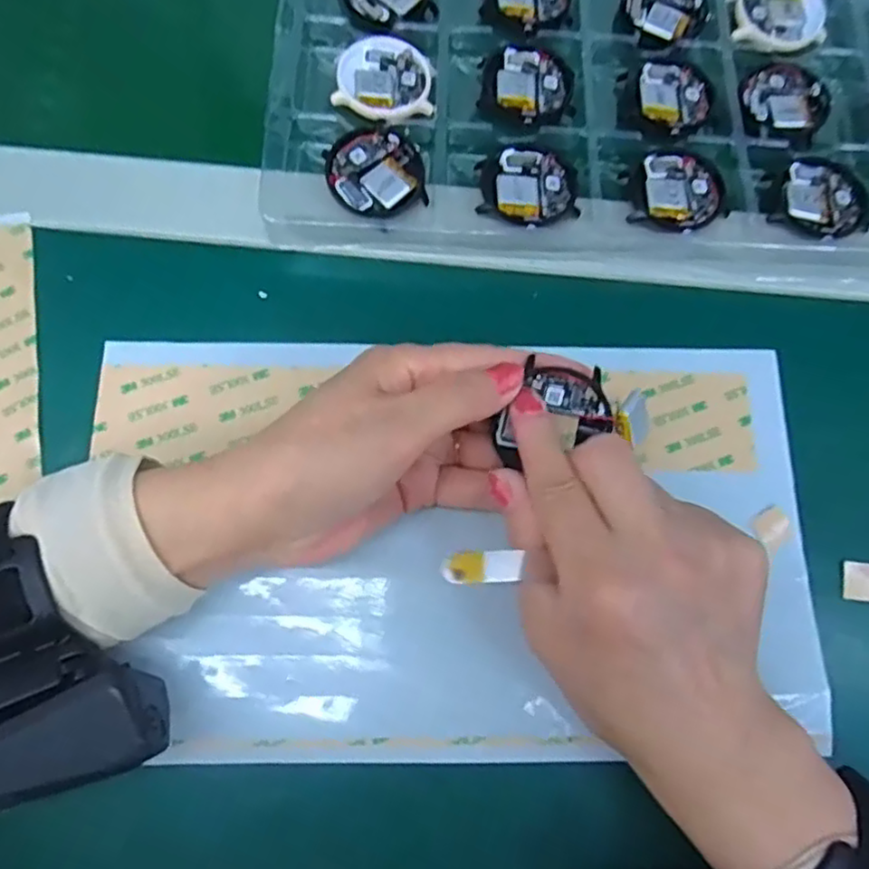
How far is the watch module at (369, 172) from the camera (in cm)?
30.9
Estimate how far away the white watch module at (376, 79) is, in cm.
32.7
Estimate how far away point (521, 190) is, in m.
0.309
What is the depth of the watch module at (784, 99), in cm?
33.0
